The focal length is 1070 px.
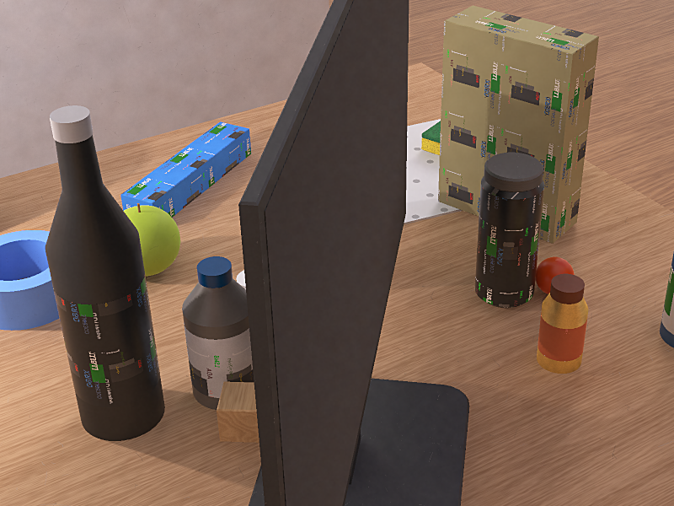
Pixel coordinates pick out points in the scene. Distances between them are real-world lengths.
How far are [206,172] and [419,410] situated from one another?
0.479 m

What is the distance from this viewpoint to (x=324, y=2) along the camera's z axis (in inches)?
71.84

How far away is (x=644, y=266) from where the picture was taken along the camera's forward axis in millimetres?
1149

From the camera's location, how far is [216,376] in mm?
951

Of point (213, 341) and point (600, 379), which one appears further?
point (600, 379)

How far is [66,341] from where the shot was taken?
900 mm

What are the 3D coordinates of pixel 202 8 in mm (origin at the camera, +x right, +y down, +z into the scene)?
(-216, -392, 1711)

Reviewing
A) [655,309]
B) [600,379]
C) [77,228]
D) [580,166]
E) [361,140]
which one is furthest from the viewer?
[580,166]

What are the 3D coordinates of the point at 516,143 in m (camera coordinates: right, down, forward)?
(0.194, -0.118, 1.153)

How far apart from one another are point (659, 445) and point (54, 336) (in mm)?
588

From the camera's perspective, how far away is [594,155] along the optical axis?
2.746m

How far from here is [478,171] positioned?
1.204 m

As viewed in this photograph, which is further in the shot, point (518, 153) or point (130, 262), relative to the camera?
point (518, 153)

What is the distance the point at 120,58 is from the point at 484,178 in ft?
2.757

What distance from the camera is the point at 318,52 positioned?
551 mm

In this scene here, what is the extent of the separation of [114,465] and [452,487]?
0.290 metres

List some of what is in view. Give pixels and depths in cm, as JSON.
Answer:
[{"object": "bottle", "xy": [216, 331], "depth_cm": 92.3}, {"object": "block", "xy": [238, 412], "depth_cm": 91.7}]

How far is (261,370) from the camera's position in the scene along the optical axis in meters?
0.475
